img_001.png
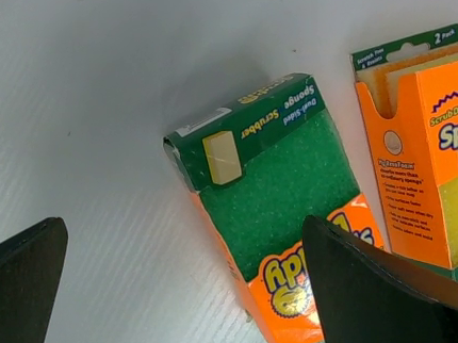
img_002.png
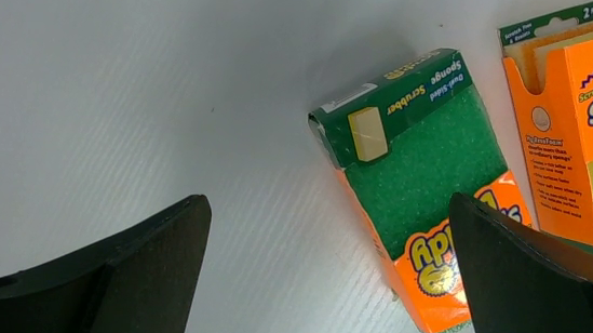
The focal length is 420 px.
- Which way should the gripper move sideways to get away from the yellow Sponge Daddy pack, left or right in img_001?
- Left
